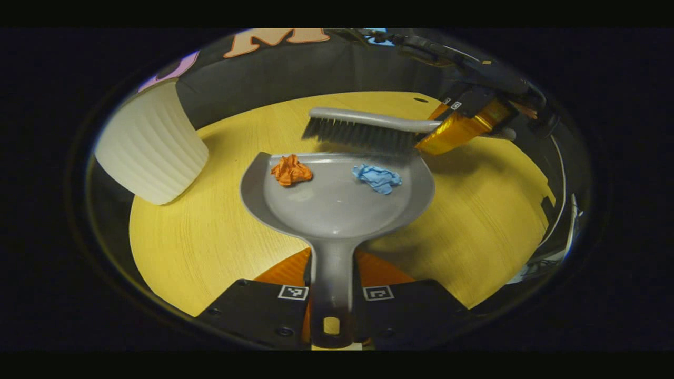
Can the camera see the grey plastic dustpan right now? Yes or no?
Yes
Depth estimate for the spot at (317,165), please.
22.5cm
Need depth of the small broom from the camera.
19.0cm
